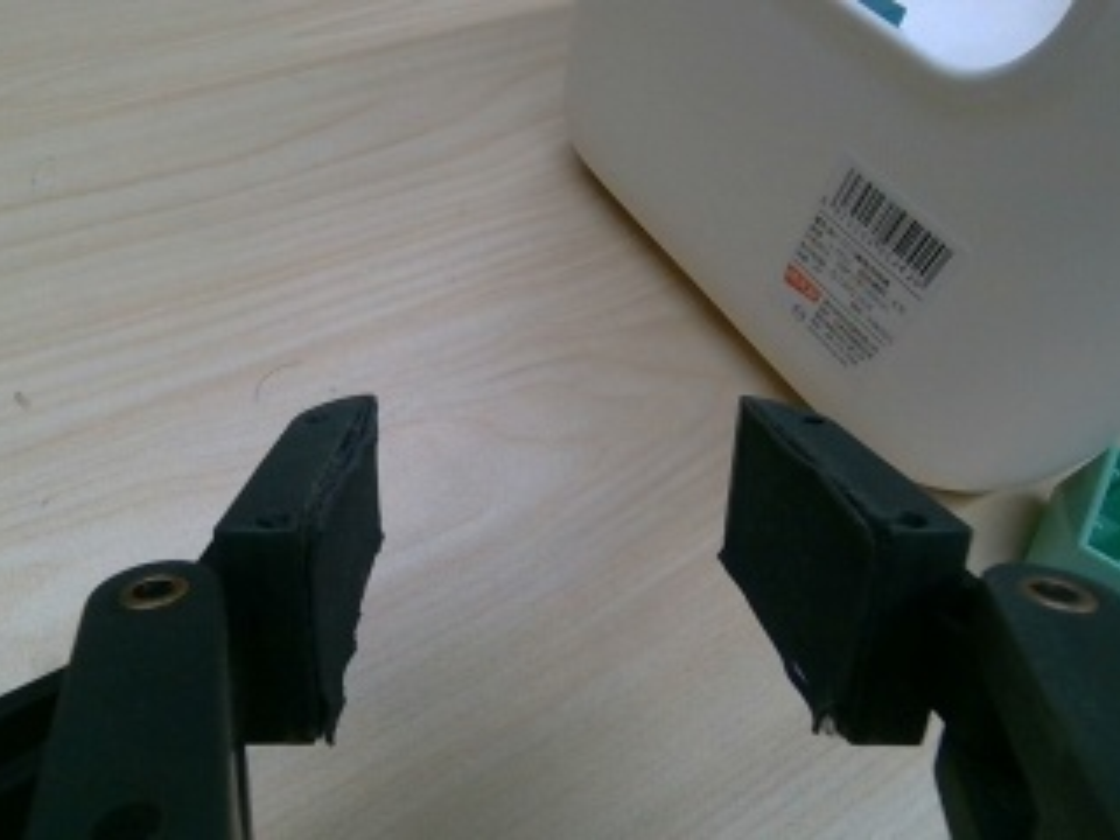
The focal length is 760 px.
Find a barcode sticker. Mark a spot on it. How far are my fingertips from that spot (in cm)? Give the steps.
Where the fingertips would meet: at (557, 470), depth ≈ 11.4 cm
Barcode sticker: at (876, 257), depth ≈ 14.0 cm
Ahead = object depth − fingertip depth = 14.0 − 11.4 = 2.6 cm
Right of the fingertips ≈ 6.2 cm
Down from the fingertips ≈ -3.8 cm
Straight-line distance = √(ahead² + right² + down²) = √(2.6² + 6.2² + (-3.8)²) = 7.7 cm
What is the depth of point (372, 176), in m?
0.224
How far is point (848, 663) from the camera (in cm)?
7.7
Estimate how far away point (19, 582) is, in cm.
14.9
